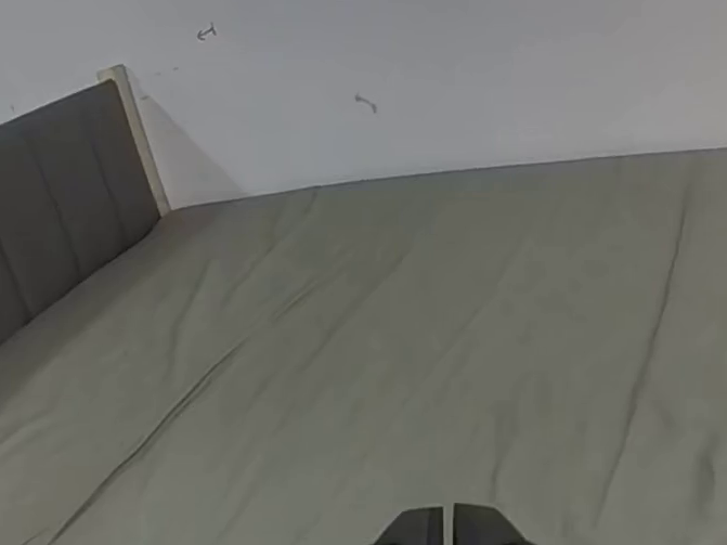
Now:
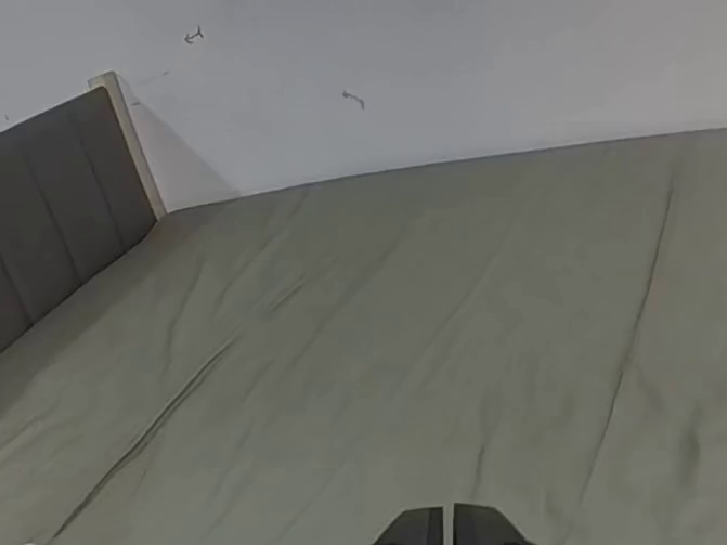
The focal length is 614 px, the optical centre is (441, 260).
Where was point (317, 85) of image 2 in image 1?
[330, 86]
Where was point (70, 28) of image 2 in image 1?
[82, 18]
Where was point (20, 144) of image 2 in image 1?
[26, 134]
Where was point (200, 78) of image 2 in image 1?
[212, 75]
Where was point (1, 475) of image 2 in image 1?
out of view
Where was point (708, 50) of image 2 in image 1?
[724, 68]
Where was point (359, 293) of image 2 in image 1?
[369, 300]
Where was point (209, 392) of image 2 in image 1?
[215, 396]
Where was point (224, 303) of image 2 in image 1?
[231, 305]
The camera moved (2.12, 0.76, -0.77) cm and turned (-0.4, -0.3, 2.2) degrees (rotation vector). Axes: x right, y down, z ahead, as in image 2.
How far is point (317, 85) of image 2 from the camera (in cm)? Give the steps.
Same point in image 1: (330, 86)
Lens distortion: too large to triangulate
Estimated depth ≈ 124.7 cm
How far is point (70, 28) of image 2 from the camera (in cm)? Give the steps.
Same point in image 1: (82, 18)
Lens distortion: too large to triangulate
Estimated depth ≈ 127.6 cm
